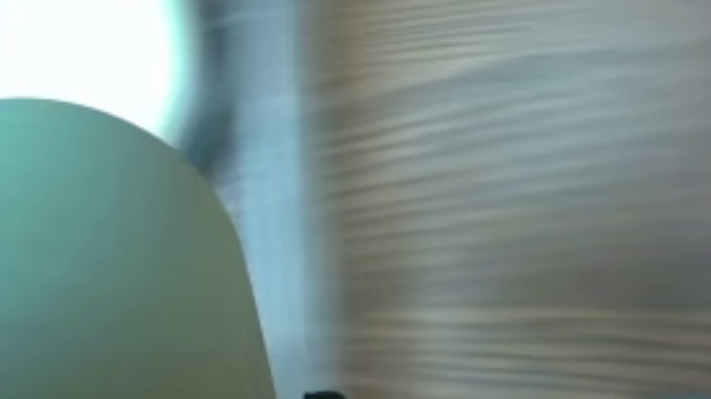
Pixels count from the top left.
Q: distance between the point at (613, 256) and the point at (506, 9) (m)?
~0.127 metres.
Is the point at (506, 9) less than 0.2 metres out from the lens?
No.
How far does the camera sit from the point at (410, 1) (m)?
~0.423 metres.
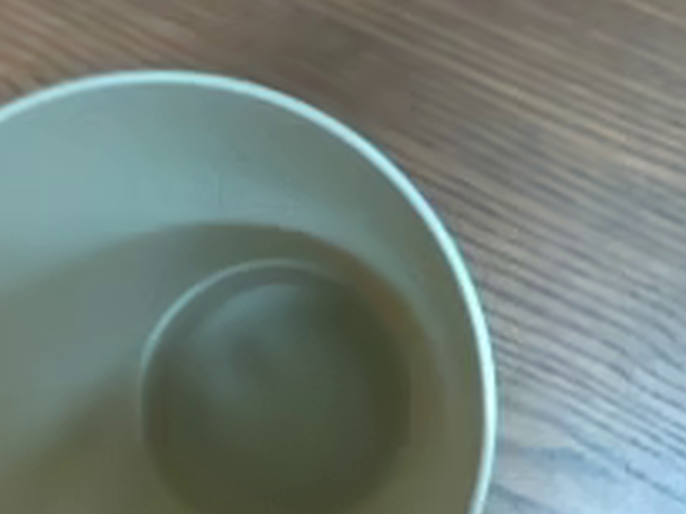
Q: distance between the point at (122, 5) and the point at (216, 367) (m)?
~0.116 metres.
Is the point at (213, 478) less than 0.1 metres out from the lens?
No.
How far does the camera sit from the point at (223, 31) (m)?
~0.325 metres.
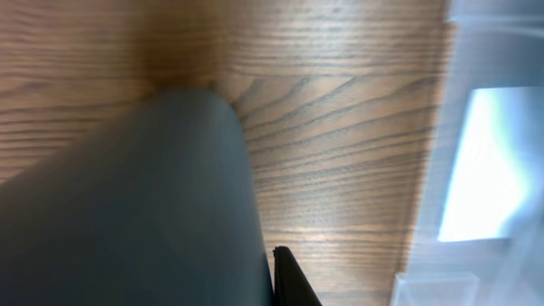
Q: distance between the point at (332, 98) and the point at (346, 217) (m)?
~0.097 metres.
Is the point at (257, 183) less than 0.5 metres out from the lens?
Yes.
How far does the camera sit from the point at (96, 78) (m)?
~0.188 metres.
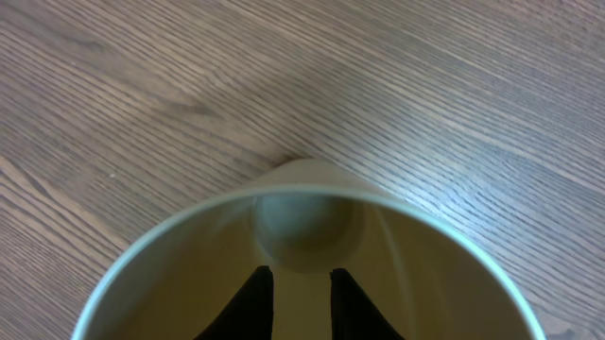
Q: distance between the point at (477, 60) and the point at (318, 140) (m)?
~0.129 metres.
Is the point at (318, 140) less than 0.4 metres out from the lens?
Yes.
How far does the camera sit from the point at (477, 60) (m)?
~0.220 metres.
